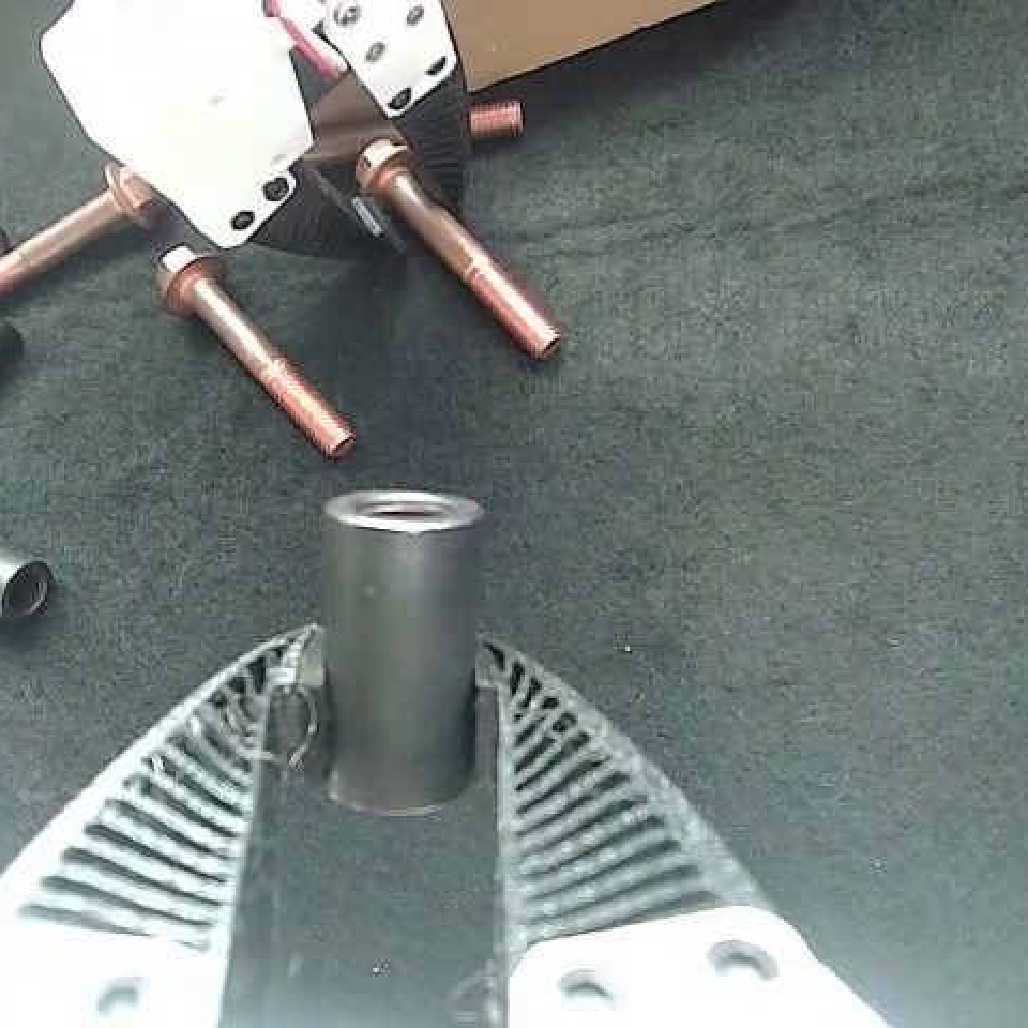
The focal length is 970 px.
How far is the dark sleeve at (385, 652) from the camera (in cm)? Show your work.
Real size ~ 1.9 cm
Edges: (324, 652), (476, 652)
Size in the image = 476 - 324 = 152 px
Depth = focal length * real size / size in the image = 970 * 1.9 / 152 = 12.1 cm
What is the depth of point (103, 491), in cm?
28.1
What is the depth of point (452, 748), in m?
0.12
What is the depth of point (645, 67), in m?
0.27
